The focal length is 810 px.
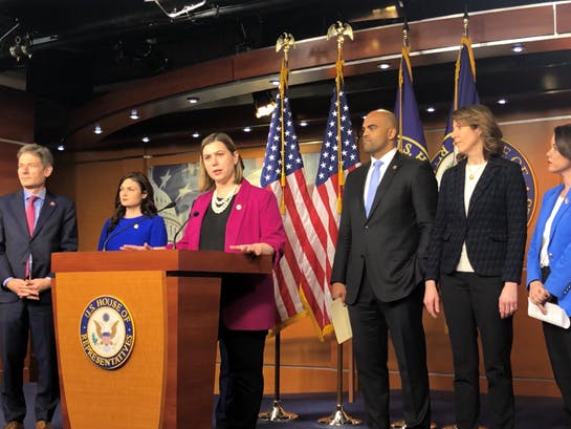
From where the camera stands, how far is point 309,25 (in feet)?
23.3

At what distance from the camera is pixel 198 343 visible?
3.09 meters

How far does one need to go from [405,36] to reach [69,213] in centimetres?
240

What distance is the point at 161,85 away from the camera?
6771 mm

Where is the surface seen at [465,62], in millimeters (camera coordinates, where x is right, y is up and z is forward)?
(1145, 965, 5089)

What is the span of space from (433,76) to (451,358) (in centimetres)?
248

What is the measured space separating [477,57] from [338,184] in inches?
52.5

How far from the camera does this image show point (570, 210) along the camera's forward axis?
3.22 m

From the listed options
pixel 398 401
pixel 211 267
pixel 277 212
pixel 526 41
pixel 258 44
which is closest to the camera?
pixel 211 267

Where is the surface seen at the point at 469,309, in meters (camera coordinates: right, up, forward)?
(0.82, -0.42, 3.52)

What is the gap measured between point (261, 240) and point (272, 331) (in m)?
2.55

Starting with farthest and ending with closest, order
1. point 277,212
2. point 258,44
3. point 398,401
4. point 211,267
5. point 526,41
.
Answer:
point 258,44, point 398,401, point 526,41, point 277,212, point 211,267

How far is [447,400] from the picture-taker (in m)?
6.26

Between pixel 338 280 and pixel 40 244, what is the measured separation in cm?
171

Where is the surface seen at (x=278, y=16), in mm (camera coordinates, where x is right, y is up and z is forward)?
(-59, 1722, 7096)

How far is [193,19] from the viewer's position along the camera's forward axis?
21.8ft

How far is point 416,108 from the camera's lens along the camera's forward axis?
517cm

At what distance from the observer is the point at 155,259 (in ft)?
9.78

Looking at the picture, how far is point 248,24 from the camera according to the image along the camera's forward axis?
746 centimetres

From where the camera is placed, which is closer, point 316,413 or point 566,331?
point 566,331

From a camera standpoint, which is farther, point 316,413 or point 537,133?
point 537,133

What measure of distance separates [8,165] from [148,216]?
3.85 meters

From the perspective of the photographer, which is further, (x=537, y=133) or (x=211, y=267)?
(x=537, y=133)
